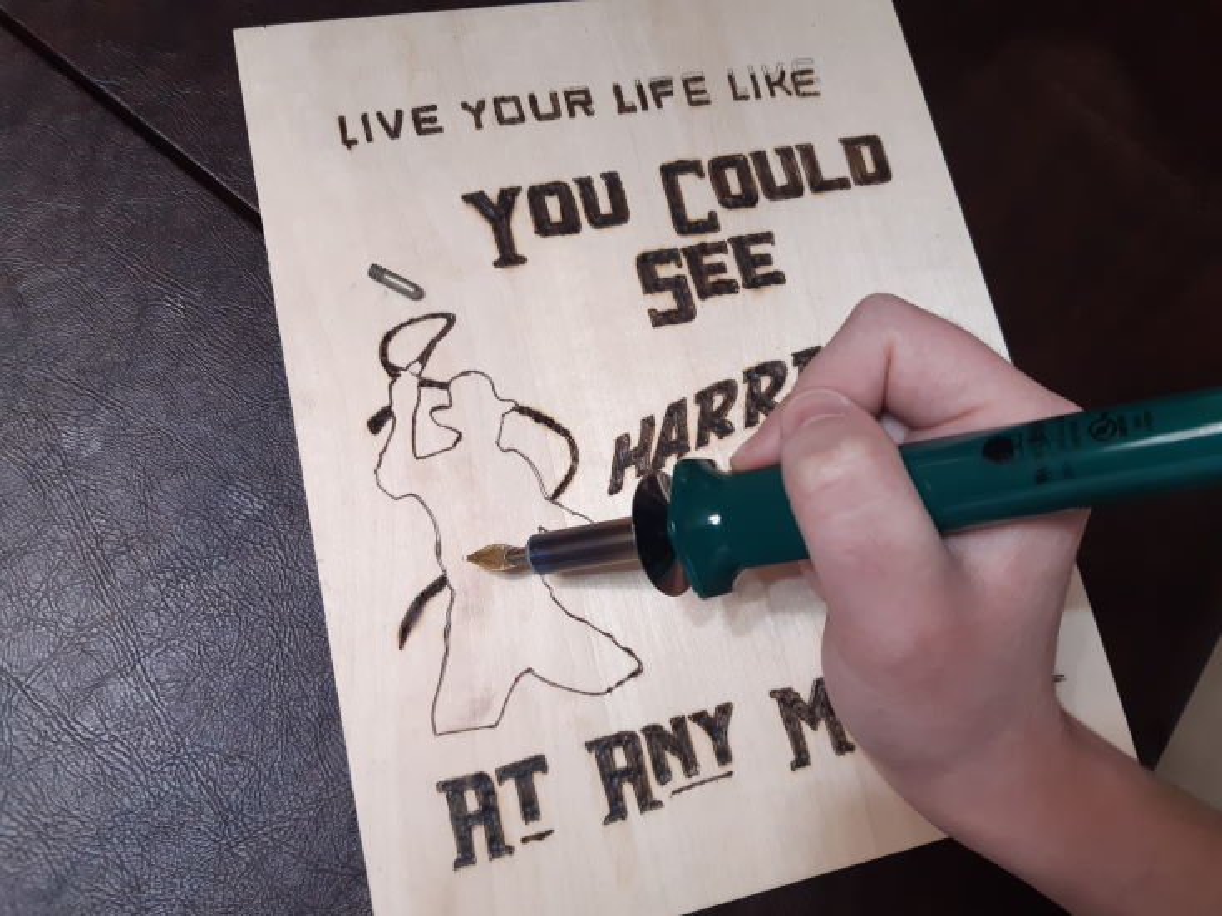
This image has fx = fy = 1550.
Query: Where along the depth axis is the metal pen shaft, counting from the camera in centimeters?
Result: Its depth is about 39.7 centimetres.
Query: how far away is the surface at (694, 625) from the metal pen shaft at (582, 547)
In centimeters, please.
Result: About 4.6 centimetres.
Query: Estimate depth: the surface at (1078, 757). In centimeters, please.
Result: Roughly 39.6 centimetres.
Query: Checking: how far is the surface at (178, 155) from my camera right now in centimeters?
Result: Depth: 44.3 centimetres.
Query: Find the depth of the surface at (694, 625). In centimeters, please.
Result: Approximately 42.4 centimetres.
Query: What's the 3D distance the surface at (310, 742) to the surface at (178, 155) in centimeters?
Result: Best guess: 17.1 centimetres.
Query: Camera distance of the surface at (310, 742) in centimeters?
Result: About 41.0 centimetres from the camera.
